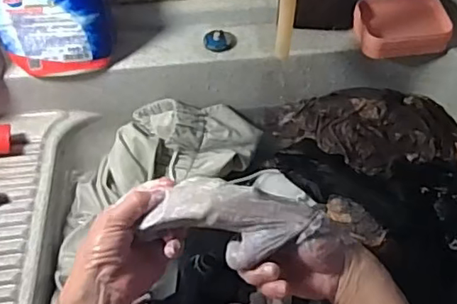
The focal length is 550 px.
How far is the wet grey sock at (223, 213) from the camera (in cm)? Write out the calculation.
Edge pixels: (165, 192), (320, 232)
True size ≈ 14.7 cm
Size in the image = sqrt((320 - 165)^2 + (232 - 192)^2) = 160 px
Depth = focal length * true size / size in the image = 550 * 14.7 / 160 = 50.5 cm
